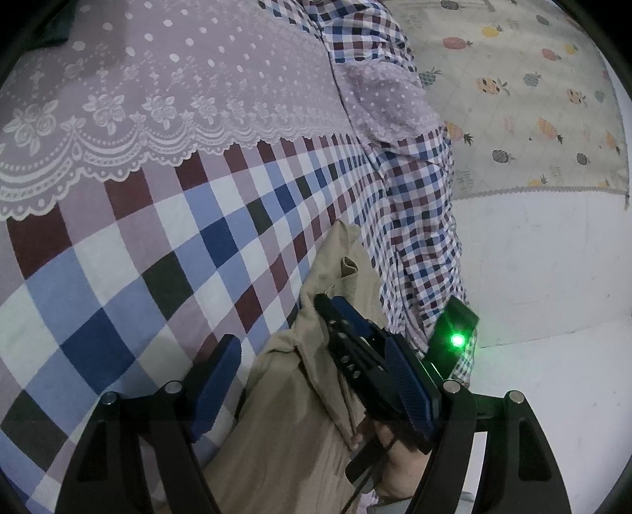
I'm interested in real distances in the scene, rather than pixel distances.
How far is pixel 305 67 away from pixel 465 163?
932mm

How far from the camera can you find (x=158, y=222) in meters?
0.10

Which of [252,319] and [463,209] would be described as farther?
[463,209]

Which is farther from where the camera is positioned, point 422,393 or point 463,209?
point 463,209

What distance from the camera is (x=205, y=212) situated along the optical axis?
13.2 centimetres

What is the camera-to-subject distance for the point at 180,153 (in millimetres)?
115

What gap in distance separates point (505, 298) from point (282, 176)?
1.51 metres

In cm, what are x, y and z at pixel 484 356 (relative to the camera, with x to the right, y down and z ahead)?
(121.0, 57.9, 130.6)

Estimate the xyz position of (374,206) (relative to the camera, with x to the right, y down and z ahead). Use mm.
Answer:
(157, -163, 570)

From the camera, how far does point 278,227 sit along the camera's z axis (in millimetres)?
202

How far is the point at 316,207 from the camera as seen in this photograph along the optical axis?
27.5 cm

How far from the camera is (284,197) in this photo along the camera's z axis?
0.22 metres

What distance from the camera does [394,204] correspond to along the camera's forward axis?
0.63 meters

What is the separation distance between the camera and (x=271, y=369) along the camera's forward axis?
16.4 centimetres

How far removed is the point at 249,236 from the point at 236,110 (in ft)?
0.36

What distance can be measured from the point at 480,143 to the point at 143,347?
1246 millimetres

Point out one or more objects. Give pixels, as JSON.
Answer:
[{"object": "lilac lace-edged panel", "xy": [177, 91]}, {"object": "pineapple-print mat", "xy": [513, 99]}]

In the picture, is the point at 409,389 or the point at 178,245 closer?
the point at 409,389
